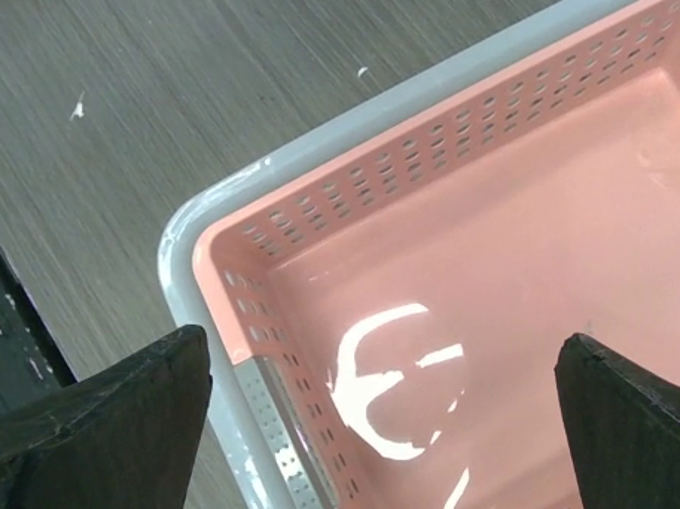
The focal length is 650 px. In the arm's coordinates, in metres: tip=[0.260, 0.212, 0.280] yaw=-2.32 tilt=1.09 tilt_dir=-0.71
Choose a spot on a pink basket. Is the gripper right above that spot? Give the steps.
Pink basket: pixel (600, 201)
Where the gripper would land: (416, 386)
Error right in the image ≈ 0.111 m
Error up in the image ≈ 0.106 m
Image right, in the arm's axes = (cos(yaw), sin(yaw)) = (cos(-2.32), sin(-2.32)) = (-0.681, -0.732)
Image up, in the arm's axes = (-sin(yaw), cos(yaw)) = (0.732, -0.681)
Move = error right * image right + error up * image up = 0.111 * (-0.681, -0.732) + 0.106 * (0.732, -0.681) = (0.002, -0.153) m
Goal = tip + move = (0.260, 0.212) + (0.002, -0.153) = (0.262, 0.059) m
Length of the move = sqrt(0.002^2 + (-0.153)^2) = 0.153 m
Lined up (within 0.02 m)? 0.153 >= 0.02, so no
